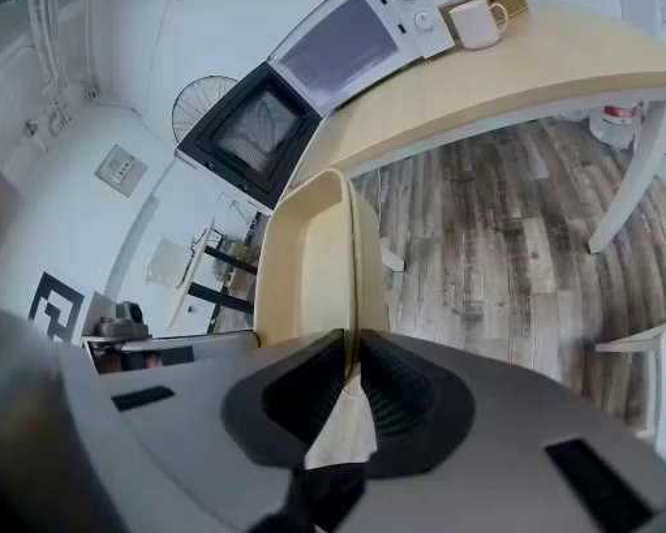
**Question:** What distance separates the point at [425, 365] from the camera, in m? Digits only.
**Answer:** 0.071

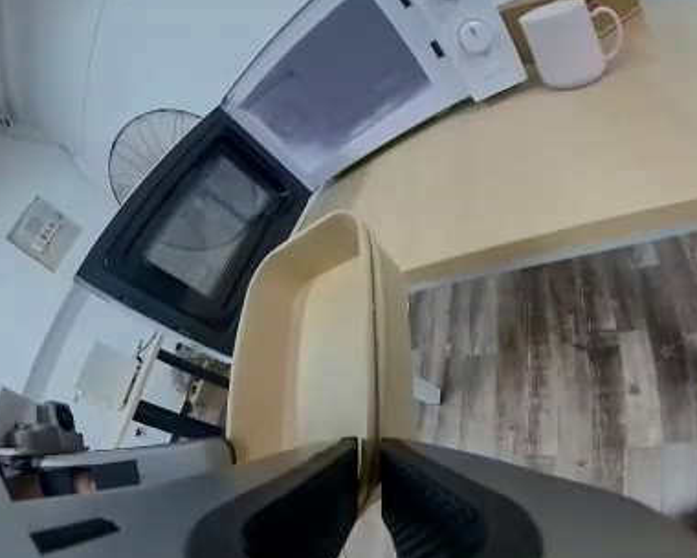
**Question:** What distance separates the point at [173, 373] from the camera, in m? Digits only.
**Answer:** 2.491

